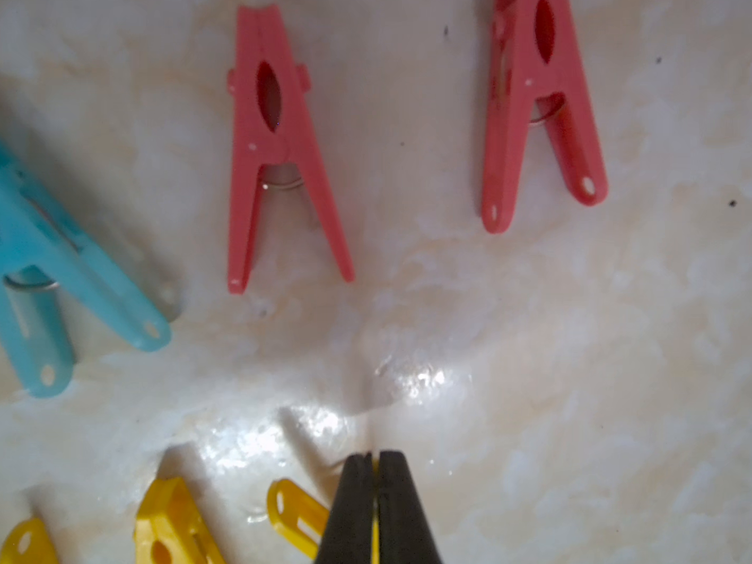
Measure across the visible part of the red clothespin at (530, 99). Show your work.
Actual size ≈ 2.3 cm
Edges: (488, 99), (589, 99)
Size in pixels = 589 - 488 = 101 px
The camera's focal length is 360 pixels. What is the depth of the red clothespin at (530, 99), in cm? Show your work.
Distance = focal length × actual size / size in pixels = 360 × 2.3 / 101 = 8.2 cm
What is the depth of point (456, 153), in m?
0.092
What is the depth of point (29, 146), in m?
0.077
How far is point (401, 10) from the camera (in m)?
0.081
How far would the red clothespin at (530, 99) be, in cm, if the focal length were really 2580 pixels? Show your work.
Distance = focal length × actual size / size in pixels = 2580 × 2.3 / 101 = 58.8 cm
